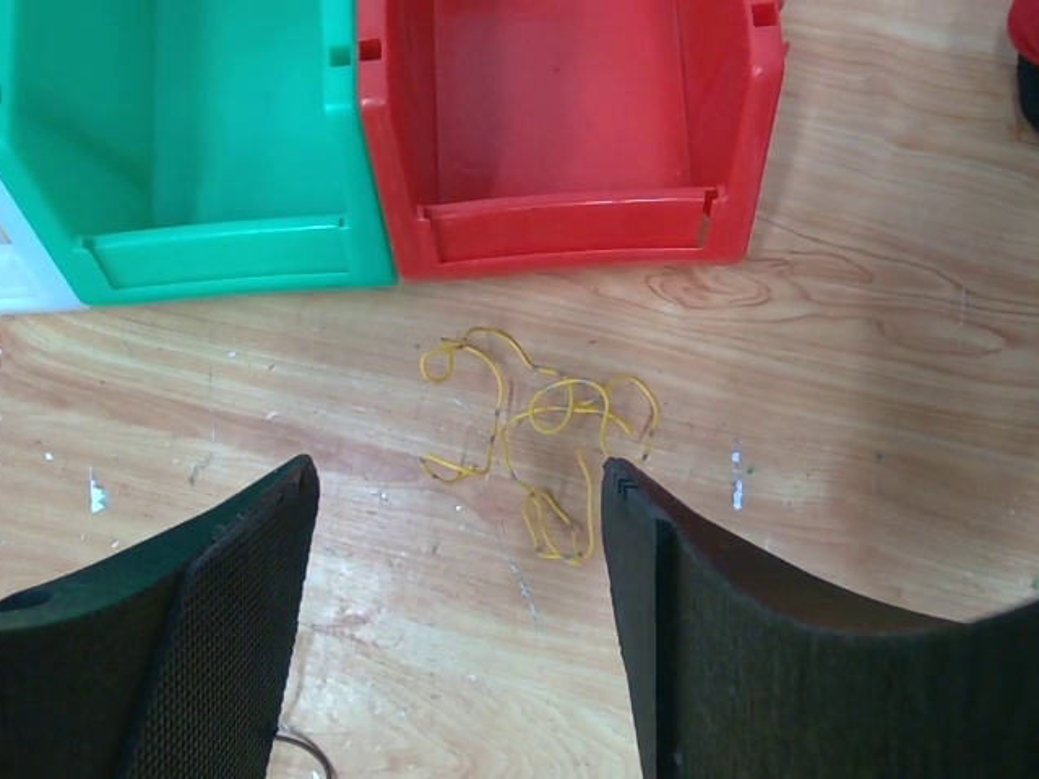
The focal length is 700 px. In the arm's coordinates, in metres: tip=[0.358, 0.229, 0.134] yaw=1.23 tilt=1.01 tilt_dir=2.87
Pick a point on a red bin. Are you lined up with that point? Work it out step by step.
Red bin: at (570, 114)
Spot straight below the gripper: (508, 481)
Error right in the image ≈ 0.026 m
Error up in the image ≈ 0.144 m
Image right, in the arm's axes = (cos(yaw), sin(yaw)) = (cos(1.23), sin(1.23)) = (0.334, 0.942)
Image up, in the arm's axes = (-sin(yaw), cos(yaw)) = (-0.942, 0.334)
Move = error right × image right + error up × image up = 0.026 × (0.334, 0.942) + 0.144 × (-0.942, 0.334) = (-0.127, 0.073) m
Goal = tip + move = (0.358, 0.229) + (-0.127, 0.073) = (0.231, 0.302) m
Distance to move = √((-0.127)² + 0.073²) = 0.146 m
Lined up (within 0.02 m)? 0.146 ≥ 0.02, so no
